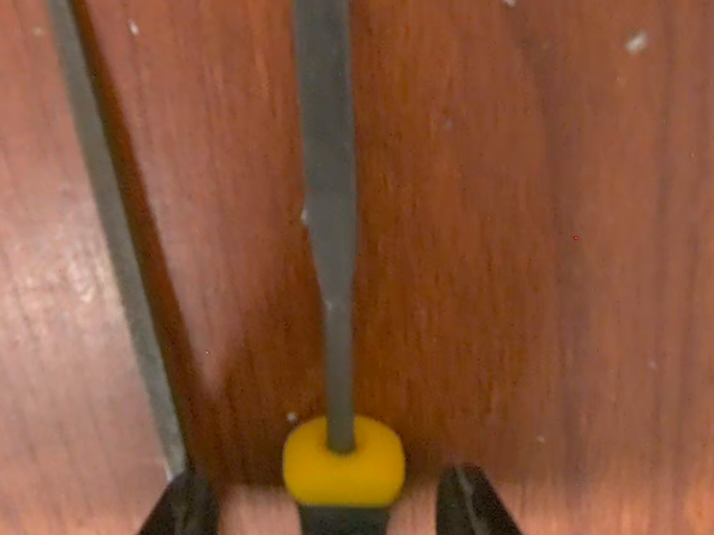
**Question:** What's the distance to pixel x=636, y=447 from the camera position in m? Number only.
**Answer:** 0.108

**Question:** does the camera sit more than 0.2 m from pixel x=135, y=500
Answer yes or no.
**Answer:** no

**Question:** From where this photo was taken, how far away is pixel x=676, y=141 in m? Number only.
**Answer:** 0.086

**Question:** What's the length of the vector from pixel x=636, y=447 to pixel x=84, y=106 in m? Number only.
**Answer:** 0.095

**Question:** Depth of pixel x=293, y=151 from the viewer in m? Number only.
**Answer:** 0.085

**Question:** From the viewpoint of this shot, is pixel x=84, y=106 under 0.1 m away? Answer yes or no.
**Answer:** yes

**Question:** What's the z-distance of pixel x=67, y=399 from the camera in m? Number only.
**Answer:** 0.101

